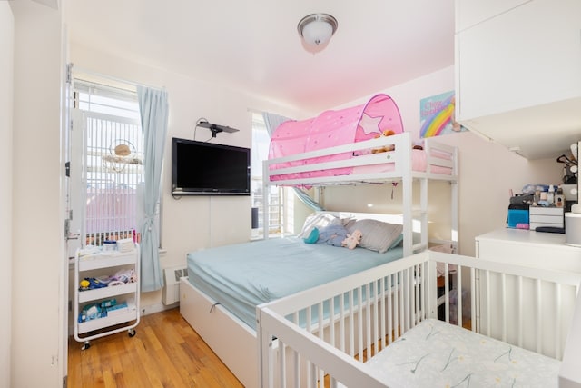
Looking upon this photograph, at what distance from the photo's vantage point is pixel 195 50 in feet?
7.63

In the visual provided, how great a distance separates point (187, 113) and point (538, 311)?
3.24m

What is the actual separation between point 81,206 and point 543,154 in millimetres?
3821

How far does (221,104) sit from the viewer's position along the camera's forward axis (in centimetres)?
311

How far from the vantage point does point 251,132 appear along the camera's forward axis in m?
3.38

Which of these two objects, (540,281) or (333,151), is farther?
(333,151)

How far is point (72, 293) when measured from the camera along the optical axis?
219cm

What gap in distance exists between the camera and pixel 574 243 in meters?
1.19

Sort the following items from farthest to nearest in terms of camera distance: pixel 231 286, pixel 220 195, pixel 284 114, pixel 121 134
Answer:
pixel 284 114, pixel 220 195, pixel 121 134, pixel 231 286

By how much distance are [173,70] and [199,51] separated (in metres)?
0.55

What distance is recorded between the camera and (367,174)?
2023mm

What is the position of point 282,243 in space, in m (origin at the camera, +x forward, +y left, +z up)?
(2.81, 0.09, -0.54)

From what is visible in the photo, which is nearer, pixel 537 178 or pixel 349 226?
pixel 537 178

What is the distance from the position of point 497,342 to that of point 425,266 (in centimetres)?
49

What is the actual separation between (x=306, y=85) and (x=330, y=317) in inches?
105

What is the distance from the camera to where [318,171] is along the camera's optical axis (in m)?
2.44

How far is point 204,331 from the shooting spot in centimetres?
204

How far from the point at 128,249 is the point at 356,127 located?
2.23m

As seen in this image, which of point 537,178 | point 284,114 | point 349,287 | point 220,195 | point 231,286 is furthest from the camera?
point 284,114

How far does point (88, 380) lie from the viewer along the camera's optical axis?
1.63 metres

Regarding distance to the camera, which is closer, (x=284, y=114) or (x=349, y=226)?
(x=349, y=226)

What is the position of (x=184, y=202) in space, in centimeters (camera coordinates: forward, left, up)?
(284, 119, -9)

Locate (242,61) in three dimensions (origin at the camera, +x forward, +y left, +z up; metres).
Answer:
(2.50, 0.47, 1.31)
